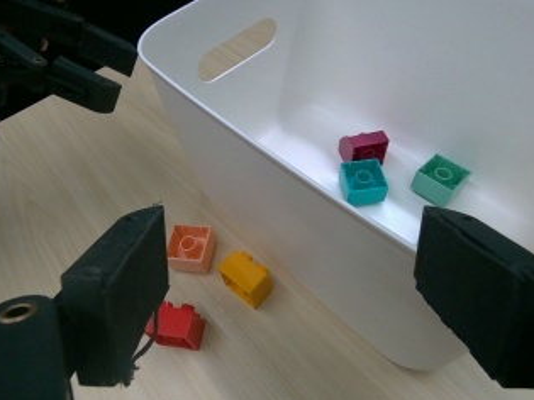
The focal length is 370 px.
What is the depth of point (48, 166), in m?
0.388
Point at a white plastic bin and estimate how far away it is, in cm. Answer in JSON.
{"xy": [307, 222], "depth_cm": 17.9}
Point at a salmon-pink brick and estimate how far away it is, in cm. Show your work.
Position in the image: (192, 250)
Edge pixels: (190, 272), (193, 225)
Span in pixels = √((193 − 190)² + (272 − 225)²) = 47 px
Real span ≈ 3.7 cm
Distance from the camera = focal length × real span ÷ span in pixels = 370 × 3.7 ÷ 47 = 29.1 cm
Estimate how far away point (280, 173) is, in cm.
16.3
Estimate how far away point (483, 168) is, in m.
0.288
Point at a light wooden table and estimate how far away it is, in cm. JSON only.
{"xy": [72, 194], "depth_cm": 36.0}
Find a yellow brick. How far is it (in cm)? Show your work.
Position in the image: (246, 280)
Edge pixels: (224, 258), (267, 294)
Span in pixels = √((267 − 224)² + (294 − 258)²) = 56 px
Real span ≈ 4.0 cm
Distance from the camera = focal length × real span ÷ span in pixels = 370 × 4.0 ÷ 56 = 26.4 cm
